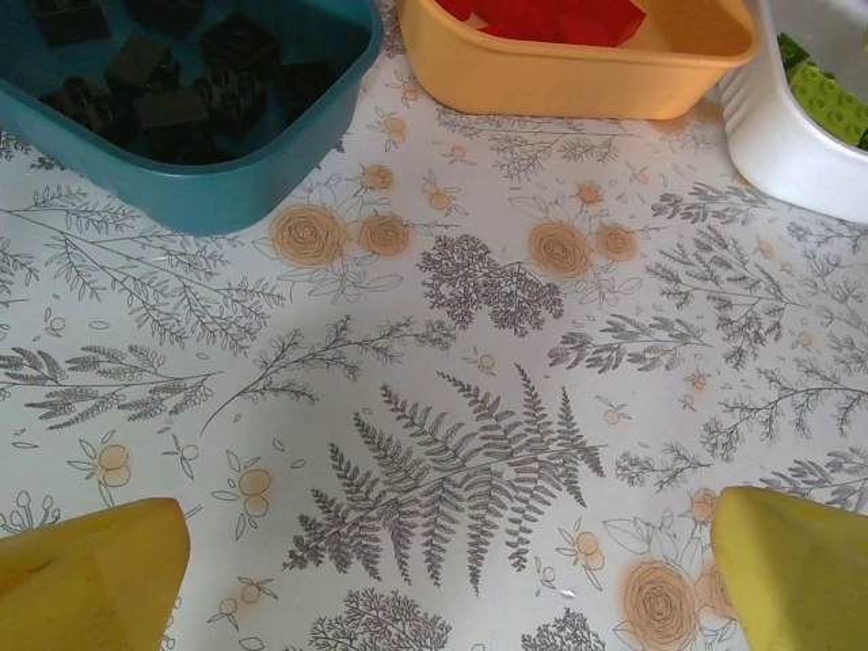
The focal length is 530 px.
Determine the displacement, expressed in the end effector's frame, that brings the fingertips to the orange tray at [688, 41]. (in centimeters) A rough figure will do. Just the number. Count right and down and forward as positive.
(19, -9, 39)
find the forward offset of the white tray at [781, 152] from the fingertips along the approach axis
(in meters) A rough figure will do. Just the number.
0.30
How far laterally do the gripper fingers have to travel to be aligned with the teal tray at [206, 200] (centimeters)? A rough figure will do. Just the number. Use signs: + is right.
-10
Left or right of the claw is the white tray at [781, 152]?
right
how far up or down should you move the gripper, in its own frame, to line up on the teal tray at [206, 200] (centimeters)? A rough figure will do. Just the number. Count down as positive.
-2
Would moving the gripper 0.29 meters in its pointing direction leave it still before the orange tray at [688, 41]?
Yes
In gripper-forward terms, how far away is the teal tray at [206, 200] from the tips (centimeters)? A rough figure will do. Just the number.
16
